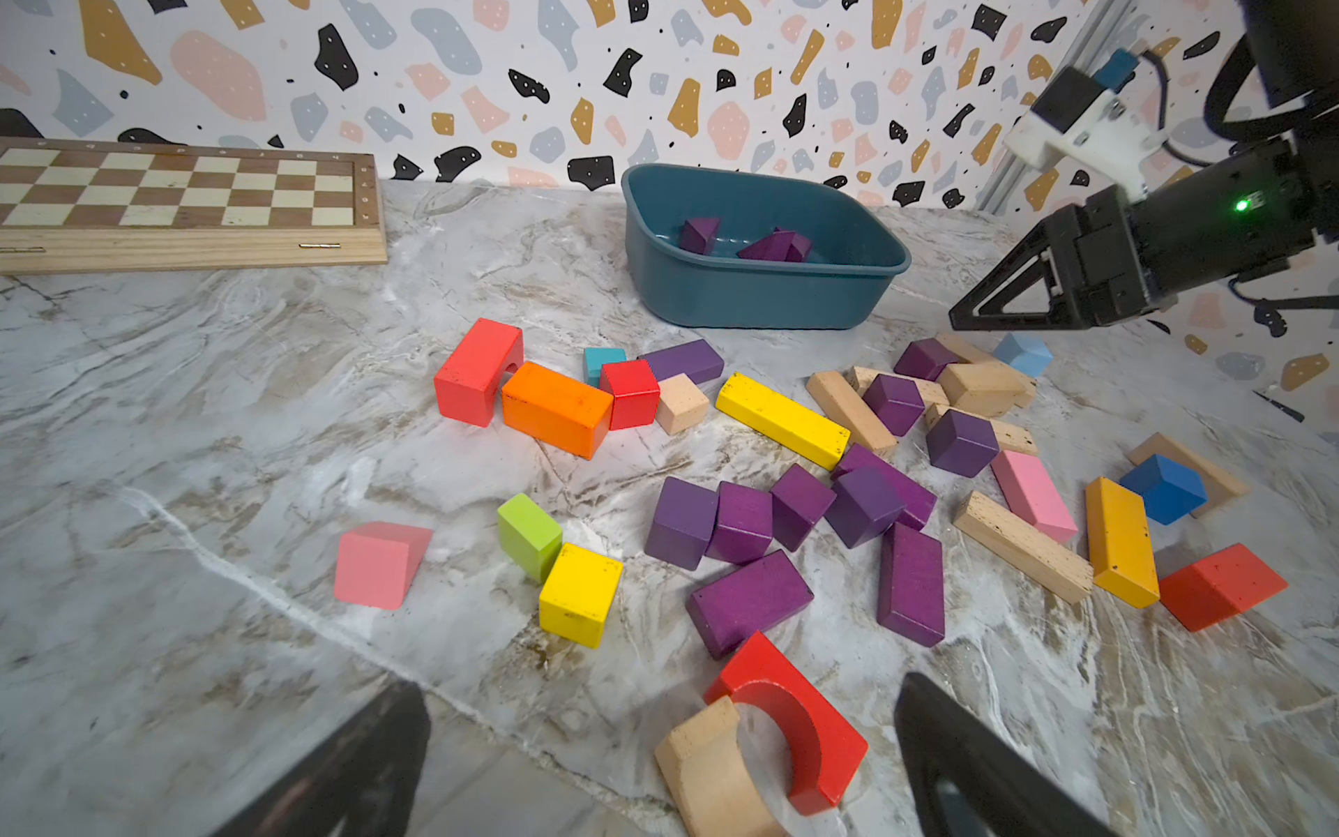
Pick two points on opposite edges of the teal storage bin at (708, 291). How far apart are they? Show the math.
Real span: about 22.7 cm
Edges: (626, 240), (906, 268)
Span in the image = sqrt((906 - 626)^2 + (268 - 240)^2) = 281 px
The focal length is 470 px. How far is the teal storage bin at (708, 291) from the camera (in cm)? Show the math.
Distance = focal length * real span / span in the image = 470 * 22.7 / 281 = 38.0 cm
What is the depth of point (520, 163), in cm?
52.7
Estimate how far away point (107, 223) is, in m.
0.281
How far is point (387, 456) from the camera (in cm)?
24.8
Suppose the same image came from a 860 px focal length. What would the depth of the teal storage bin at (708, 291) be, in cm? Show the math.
Distance = focal length * real span / span in the image = 860 * 22.7 / 281 = 69.5 cm
